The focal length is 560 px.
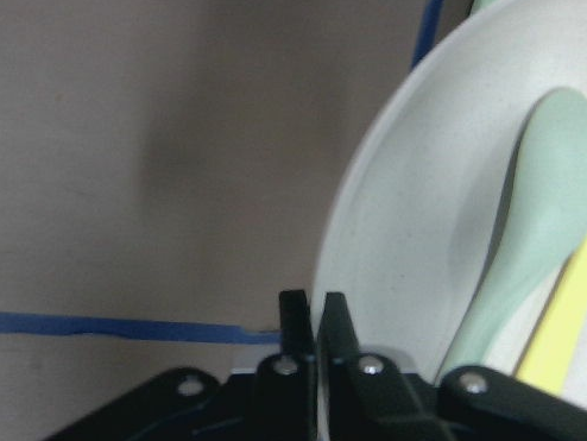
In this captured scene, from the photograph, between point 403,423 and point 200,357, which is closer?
point 403,423

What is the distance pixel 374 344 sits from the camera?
0.540ft

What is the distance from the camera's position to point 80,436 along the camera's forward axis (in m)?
0.096

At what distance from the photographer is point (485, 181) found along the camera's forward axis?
0.558ft

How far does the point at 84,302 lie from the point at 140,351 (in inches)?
1.46

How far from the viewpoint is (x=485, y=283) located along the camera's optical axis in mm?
181

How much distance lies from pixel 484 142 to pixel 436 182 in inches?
0.76

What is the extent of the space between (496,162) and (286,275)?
0.142 meters

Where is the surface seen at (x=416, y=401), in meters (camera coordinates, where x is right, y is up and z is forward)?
(0.023, -0.034, 0.106)

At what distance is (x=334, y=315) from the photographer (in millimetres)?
139

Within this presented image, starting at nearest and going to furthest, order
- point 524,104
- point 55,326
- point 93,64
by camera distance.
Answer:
point 524,104 → point 93,64 → point 55,326

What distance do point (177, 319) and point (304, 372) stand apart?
17.2 centimetres

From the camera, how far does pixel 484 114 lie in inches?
6.34

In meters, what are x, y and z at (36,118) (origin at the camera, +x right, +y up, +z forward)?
(-0.109, 0.043, 0.231)

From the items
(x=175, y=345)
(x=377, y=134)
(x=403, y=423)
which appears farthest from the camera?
(x=175, y=345)

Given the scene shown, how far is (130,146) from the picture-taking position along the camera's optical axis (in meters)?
0.247

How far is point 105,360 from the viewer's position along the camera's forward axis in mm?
268

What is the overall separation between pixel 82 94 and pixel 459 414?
19.9 centimetres

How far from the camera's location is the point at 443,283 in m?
0.175

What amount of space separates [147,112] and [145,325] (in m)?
0.102

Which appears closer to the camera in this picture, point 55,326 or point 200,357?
point 55,326

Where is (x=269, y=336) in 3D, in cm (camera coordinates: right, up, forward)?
(-1.3, -6.0, 29.1)

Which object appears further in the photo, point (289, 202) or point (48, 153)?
point (289, 202)
